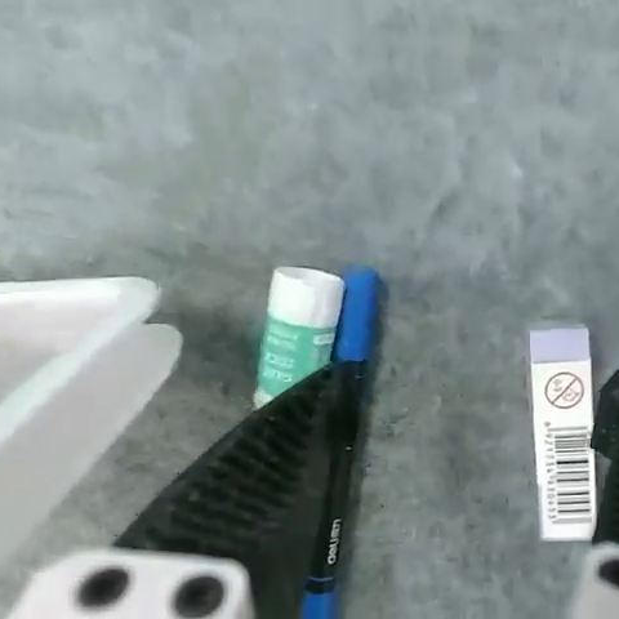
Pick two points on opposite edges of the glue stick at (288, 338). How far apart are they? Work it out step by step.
Physical size ≈ 1.9 cm
Opposite edges: (263, 335), (332, 345)
Size in the image = √((332 − 263)² + (345 − 335)²) = 70 px
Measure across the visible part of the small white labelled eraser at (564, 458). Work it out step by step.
Physical size ≈ 5.8 cm
Opposite edges: (559, 326), (568, 540)
Size in the image = √((568 − 559)² + (540 − 326)²) = 214 px
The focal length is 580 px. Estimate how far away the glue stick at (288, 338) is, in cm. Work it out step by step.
Depth = focal length × physical size / size in the image = 580 × 1.9 / 70 = 15.7 cm
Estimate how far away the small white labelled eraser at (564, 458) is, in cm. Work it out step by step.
Depth = focal length × physical size / size in the image = 580 × 5.8 / 214 = 15.7 cm
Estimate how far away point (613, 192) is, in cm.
15.5
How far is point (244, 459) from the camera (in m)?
0.100
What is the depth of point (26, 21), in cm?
16.8
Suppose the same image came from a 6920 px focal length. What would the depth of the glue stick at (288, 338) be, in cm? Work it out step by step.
Depth = focal length × physical size / size in the image = 6920 × 1.9 / 70 = 187.8 cm
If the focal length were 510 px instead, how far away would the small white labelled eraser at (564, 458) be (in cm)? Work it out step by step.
Depth = focal length × physical size / size in the image = 510 × 5.8 / 214 = 13.8 cm
